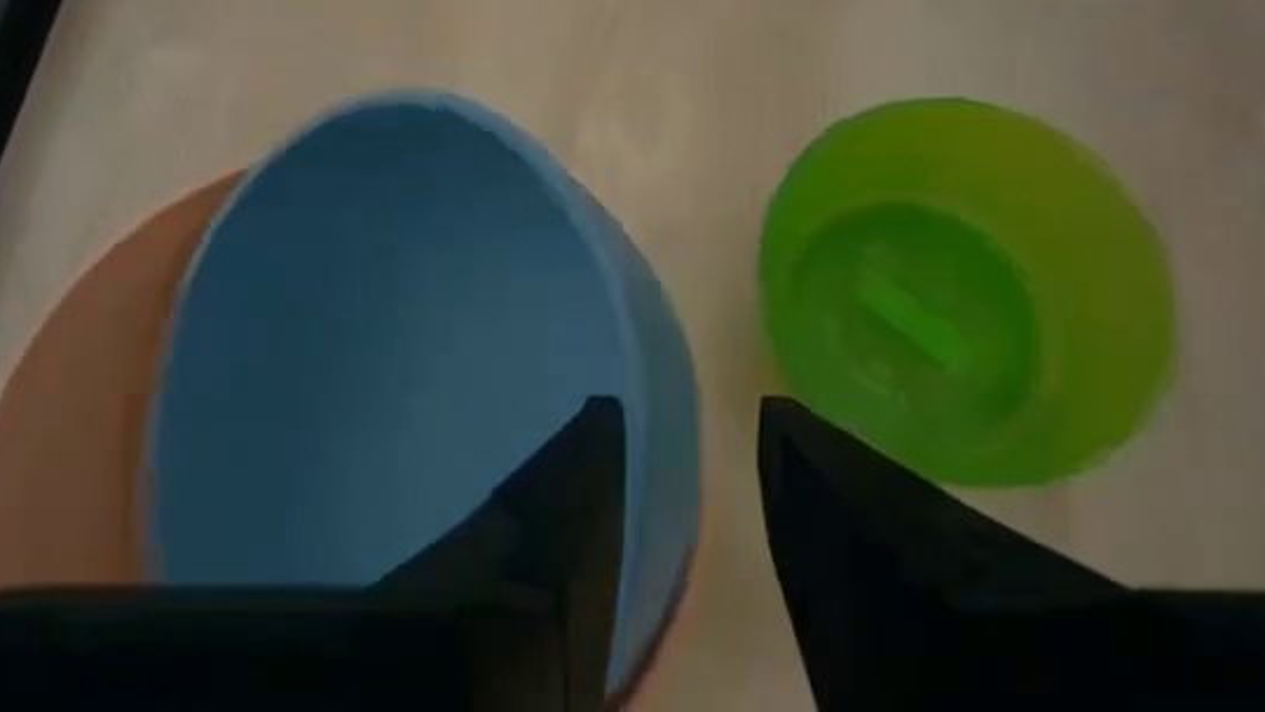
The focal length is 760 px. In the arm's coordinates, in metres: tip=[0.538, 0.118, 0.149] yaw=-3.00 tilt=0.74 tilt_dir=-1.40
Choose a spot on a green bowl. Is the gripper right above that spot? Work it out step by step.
Green bowl: pixel (963, 275)
Where the gripper would land: (673, 531)
Gap right in the image ~ 0.107 m
Gap up in the image ~ 0.089 m
Image right, in the arm's axes = (cos(yaw), sin(yaw)) = (cos(-3.00), sin(-3.00)) = (-0.990, -0.141)
Image up, in the arm's axes = (-sin(yaw), cos(yaw)) = (0.141, -0.990)
Move = gap right * image right + gap up * image up = 0.107 * (-0.990, -0.141) + 0.089 * (0.141, -0.990) = (-0.093, -0.103) m
Goal = tip + move = (0.538, 0.118) + (-0.093, -0.103) = (0.445, 0.015) m
Distance to move = sqrt((-0.093)**2 + (-0.103)**2) = 0.139 m
Lined up (within 0.02 m)? 0.139 >= 0.02, so no
